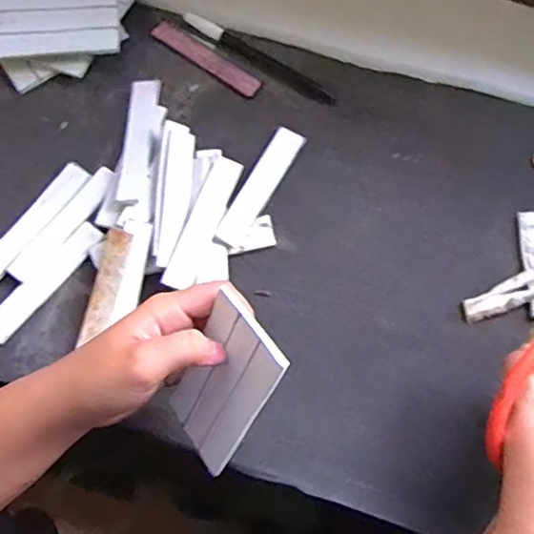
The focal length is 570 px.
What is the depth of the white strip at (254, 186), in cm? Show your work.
Edges: (294, 132), (224, 243)
True span across the line of sight: about 10.3 cm
Span in the image = sqrt((294 - 224)^2 + (243 - 132)^2) = 131 px
Depth = focal length * true span / span in the image = 570 * 10.3 / 131 = 44.8 cm
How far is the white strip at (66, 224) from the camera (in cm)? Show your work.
Edges: (112, 173), (14, 278)
True span across the line of sight: about 11.0 cm
Span in the image = sqrt((112 - 14)^2 + (278 - 173)^2) = 144 px
Depth = focal length * true span / span in the image = 570 * 11.0 / 144 = 43.5 cm
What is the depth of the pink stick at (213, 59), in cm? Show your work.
Edges: (155, 26), (257, 92)
True span across the line of sight: about 10.2 cm
Span in the image = sqrt((257 - 155)^2 + (92 - 26)^2) = 121 px
Depth = focal length * true span / span in the image = 570 * 10.2 / 121 = 48.0 cm
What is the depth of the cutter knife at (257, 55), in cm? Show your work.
Edges: (182, 15), (334, 103)
True span across the line of sight: about 14.7 cm
Span in the image = sqrt((334 - 182)^2 + (103 - 15)^2) = 176 px
Depth = focal length * true span / span in the image = 570 * 14.7 / 176 = 47.6 cm
